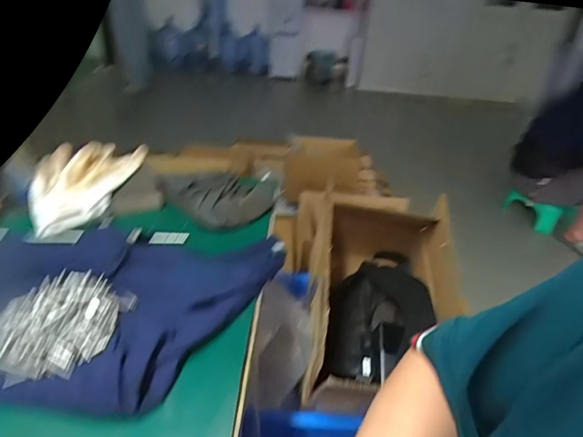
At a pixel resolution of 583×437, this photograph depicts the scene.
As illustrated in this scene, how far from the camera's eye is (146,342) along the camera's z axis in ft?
1.122

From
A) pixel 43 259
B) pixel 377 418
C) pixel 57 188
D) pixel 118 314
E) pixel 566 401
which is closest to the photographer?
pixel 566 401

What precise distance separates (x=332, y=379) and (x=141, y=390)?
0.717ft

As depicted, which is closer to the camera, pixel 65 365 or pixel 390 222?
pixel 65 365

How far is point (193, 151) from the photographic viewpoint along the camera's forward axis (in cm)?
158.6

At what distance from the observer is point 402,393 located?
0.956 feet

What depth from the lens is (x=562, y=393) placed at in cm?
18.1

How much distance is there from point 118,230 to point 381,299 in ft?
1.548

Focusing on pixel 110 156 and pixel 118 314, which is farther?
pixel 110 156

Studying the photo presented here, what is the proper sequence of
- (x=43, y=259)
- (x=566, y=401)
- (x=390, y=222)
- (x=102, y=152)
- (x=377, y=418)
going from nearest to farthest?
(x=566, y=401) < (x=377, y=418) < (x=43, y=259) < (x=102, y=152) < (x=390, y=222)

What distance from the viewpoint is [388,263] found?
80.1 cm

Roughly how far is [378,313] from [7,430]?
23.20 inches

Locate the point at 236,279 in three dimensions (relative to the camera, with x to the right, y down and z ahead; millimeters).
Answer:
(-58, 65, 425)

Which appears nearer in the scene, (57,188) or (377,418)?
(377,418)

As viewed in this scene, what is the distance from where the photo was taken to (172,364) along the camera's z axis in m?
0.340

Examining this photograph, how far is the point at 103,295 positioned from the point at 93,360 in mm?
72

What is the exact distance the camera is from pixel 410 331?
730mm

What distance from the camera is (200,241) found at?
0.493m

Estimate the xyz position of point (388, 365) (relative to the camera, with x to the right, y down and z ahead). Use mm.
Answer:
(151, 229, 622)

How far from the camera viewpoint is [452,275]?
2.025 ft

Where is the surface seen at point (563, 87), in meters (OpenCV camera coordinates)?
(1.311, -0.634, 1.932)

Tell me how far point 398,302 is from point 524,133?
2.000m

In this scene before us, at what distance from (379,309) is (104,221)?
0.498 meters
